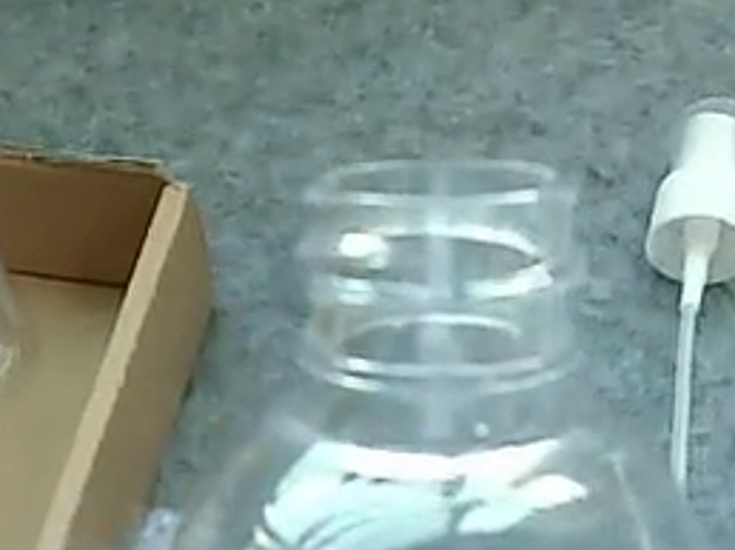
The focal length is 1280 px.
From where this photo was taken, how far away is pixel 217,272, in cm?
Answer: 30.9 centimeters
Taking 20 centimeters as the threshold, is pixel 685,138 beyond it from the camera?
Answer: yes
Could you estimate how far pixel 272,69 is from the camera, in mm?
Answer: 348 millimeters
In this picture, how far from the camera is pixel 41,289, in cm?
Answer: 30.6 centimeters
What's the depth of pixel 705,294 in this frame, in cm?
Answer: 29.3 centimeters
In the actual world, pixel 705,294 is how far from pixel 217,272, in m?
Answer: 0.112 meters
